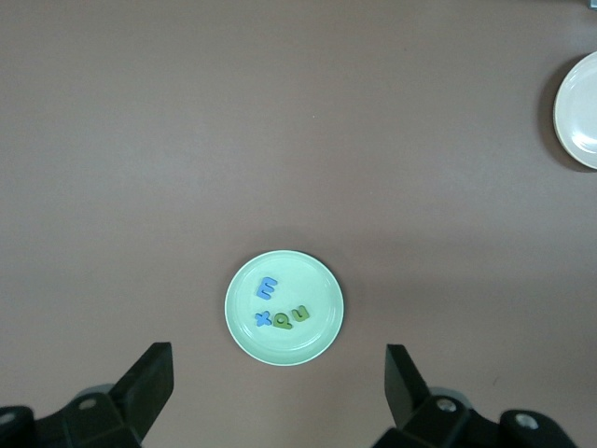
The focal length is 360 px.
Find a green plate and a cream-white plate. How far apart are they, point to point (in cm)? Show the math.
Green plate: at (284, 303), depth ≈ 62.7 cm
Cream-white plate: at (575, 109), depth ≈ 59.5 cm
Gap across the image ≈ 58.3 cm
Depth gap = 62.7 − 59.5 = 3.2 cm
Total distance = √(gap across the image² + depth gap²) = √(58.3² + 3.2²) = 58.4 cm
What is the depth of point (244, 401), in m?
0.65
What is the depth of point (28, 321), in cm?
62.9
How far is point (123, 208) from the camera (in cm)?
61.5
